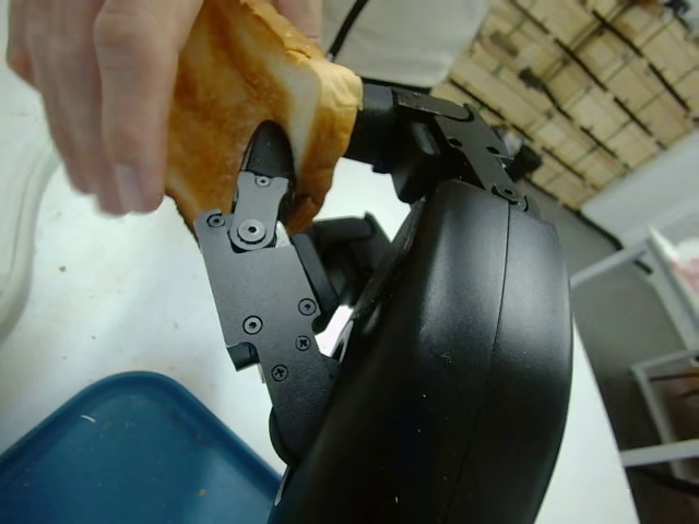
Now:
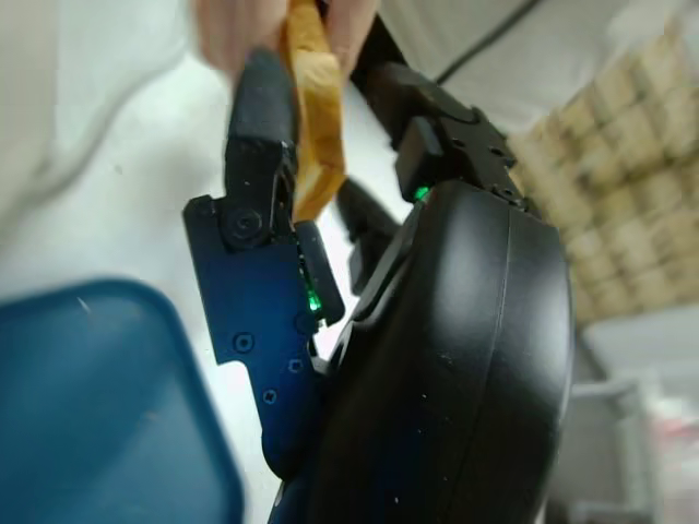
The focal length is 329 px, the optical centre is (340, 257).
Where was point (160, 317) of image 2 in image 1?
[165, 394]
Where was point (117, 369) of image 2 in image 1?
[145, 461]
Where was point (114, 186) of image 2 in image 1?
[67, 290]
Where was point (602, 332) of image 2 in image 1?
[601, 204]
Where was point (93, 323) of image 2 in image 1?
[104, 430]
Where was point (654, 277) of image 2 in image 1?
[630, 134]
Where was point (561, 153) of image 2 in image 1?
[498, 55]
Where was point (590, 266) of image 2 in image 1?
[566, 150]
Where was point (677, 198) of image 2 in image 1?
[622, 50]
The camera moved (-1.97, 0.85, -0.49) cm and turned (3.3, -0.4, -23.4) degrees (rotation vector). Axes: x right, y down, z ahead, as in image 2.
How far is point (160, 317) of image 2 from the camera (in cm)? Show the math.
In image 1: (165, 394)
Lens distortion: small
With the camera's turn undone = (165, 394) rotated by (-3.3, 0.4, 23.4) degrees = (120, 333)
Shift in x = 120 - 160 = -40 px
Pixels from centre = 120 - 340 = -220 px
Depth = (focal length * move right - pixels from centre * move ahead) / shift = (329 * (-1.97) - (-220) * (-0.49)) / (-40) = (-648.13 - 107.8) / (-40) = -755.93 / (-40) = 18.9 cm
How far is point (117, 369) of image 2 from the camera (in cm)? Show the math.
In image 1: (145, 461)
Lens distortion: small
With the camera's turn undone = (145, 461) rotated by (-3.3, 0.4, 23.4) degrees = (72, 389)
Shift in x = 72 - 117 = -45 px
Pixels from centre = 72 - 340 = -268 px
Depth = (focal length * move right - pixels from centre * move ahead) / shift = (329 * (-1.97) - (-268) * (-0.49)) / (-45) = (-648.13 - 131.32) / (-45) = -779.45 / (-45) = 17.3 cm
